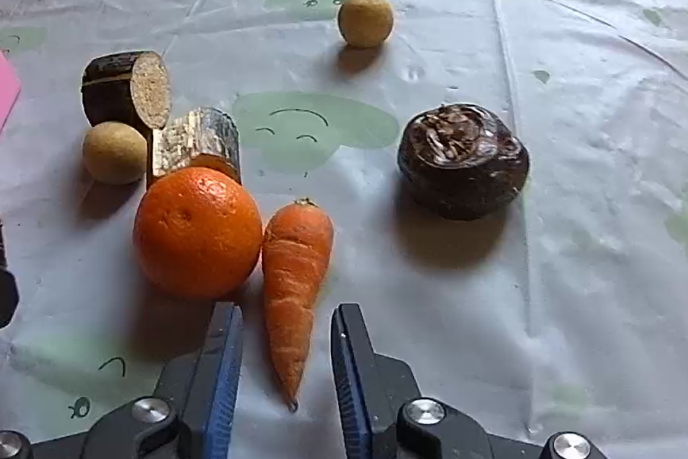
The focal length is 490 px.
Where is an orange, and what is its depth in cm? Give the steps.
Position in the image: (197, 228)
Edges: (197, 167), (197, 298)
Span in pixels = 298 - 167 = 131 px
Physical span ≈ 3.8 cm
Distance from the camera = focal length * physical span / span in pixels = 490 * 3.8 / 131 = 14.2 cm
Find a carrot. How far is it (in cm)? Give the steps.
Position in the image: (294, 249)
Edges: (272, 365), (307, 199)
Span in pixels = sqrt((307 - 272)^2 + (365 - 199)^2) = 170 px
Physical span ≈ 4.9 cm
Distance from the camera = focal length * physical span / span in pixels = 490 * 4.9 / 170 = 14.1 cm
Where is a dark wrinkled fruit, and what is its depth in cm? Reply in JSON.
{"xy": [461, 163], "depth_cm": 14.1}
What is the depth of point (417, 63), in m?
0.205
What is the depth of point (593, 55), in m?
0.191
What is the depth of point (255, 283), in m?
0.150
